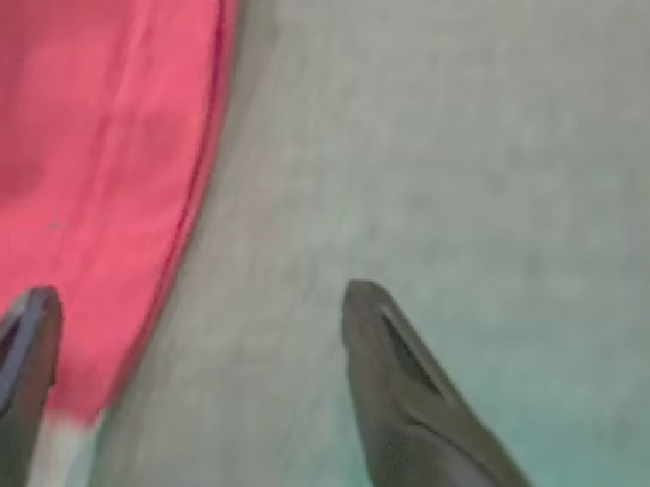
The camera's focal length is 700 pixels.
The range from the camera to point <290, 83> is 15.1cm.
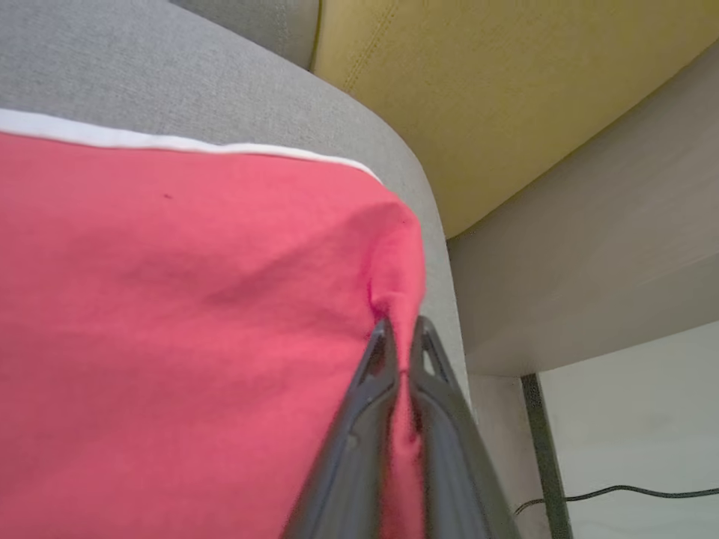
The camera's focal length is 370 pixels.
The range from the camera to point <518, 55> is 33.3cm.
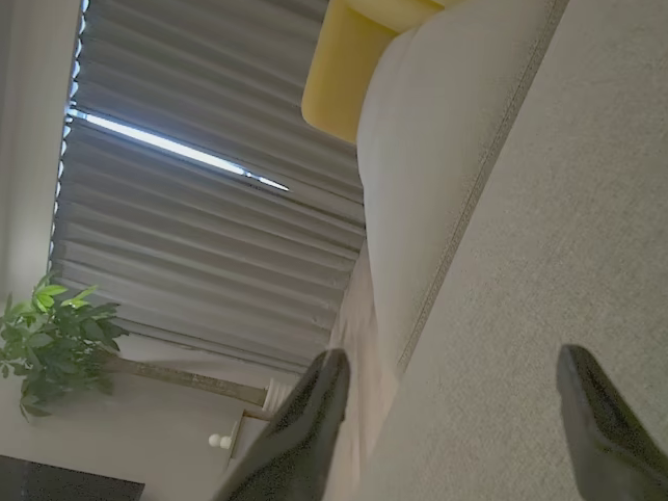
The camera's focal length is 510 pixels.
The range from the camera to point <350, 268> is 404.5cm.
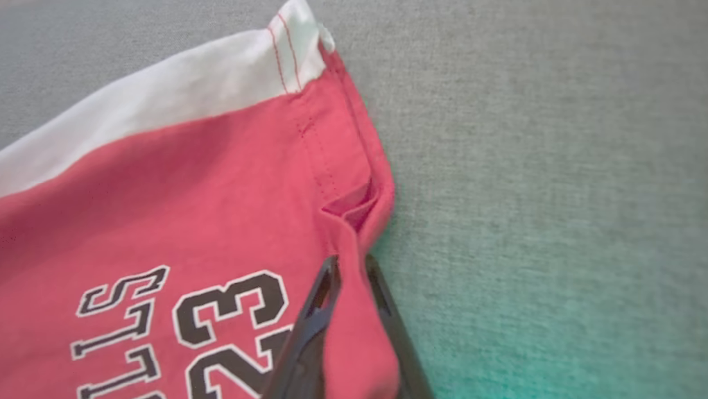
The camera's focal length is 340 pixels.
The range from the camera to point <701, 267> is 8.2cm.
